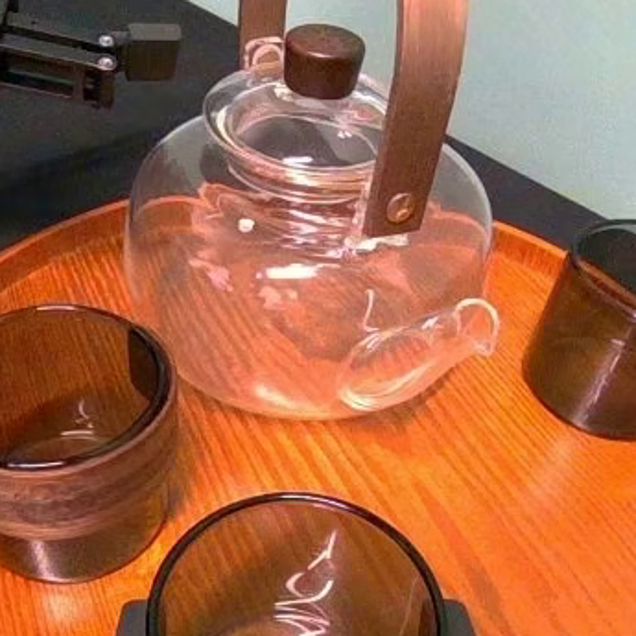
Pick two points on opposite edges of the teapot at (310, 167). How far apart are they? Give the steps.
Real size ≈ 13.3 cm
Opposite edges: (310, 24), (310, 417)
Apparent size = 417 - 24 = 393 px
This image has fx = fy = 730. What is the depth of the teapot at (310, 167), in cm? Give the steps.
Depth = focal length * real size / apparent size = 730 * 13.3 / 393 = 24.7 cm
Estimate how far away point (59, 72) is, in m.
0.25
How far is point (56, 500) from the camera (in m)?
0.19
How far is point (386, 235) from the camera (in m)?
0.23
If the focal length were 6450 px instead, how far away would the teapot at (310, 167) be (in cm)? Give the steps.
Depth = focal length * real size / apparent size = 6450 * 13.3 / 393 = 218.3 cm
